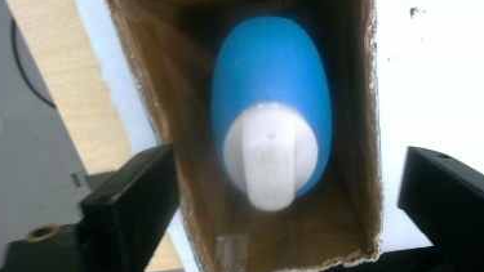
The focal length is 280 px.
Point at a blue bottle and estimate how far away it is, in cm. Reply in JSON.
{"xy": [271, 102], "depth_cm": 9.8}
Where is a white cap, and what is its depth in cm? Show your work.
Location: (271, 145)
Edges: (236, 119), (302, 185)
Size in the image = √((302 - 236)² + (185 - 119)²) = 93 px
Physical size ≈ 3.2 cm
Distance from the camera = focal length · physical size / size in the image = 280 · 3.2 / 93 = 9.6 cm
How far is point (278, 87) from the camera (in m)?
0.104
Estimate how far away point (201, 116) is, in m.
0.183
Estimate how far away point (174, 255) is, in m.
0.382
